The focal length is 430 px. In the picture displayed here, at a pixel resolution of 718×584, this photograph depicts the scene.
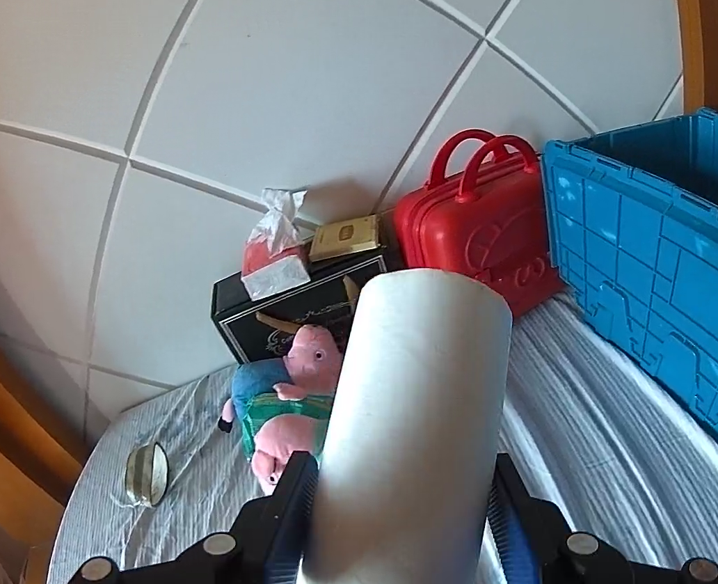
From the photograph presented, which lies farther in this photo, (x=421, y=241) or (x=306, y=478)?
(x=421, y=241)

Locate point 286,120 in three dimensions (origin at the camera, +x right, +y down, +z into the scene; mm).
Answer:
(-114, -267, 622)

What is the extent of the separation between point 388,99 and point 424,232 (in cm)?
24.2

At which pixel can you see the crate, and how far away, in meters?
(711, 301), 0.305 meters

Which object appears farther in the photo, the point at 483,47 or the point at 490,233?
the point at 483,47

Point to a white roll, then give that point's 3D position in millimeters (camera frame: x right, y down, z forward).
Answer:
(408,475), at (10, 38, 84)

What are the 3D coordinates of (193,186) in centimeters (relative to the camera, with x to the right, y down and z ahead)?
(-26.5, -17.5, 63.9)

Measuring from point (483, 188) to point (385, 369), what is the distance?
1.726 ft

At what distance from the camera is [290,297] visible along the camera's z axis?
62.2 cm

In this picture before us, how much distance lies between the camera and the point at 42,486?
0.68 m

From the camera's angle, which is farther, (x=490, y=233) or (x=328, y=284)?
(x=328, y=284)

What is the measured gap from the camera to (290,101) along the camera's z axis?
0.61 m

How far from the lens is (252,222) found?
69.3cm

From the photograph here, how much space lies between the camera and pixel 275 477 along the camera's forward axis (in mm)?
486

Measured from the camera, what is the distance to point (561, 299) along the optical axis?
686 mm

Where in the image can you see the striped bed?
(641,461)

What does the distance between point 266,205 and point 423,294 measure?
0.62 m

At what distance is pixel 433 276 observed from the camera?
0.11 m

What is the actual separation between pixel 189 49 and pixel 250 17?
9.9 centimetres

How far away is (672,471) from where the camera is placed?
38.2cm
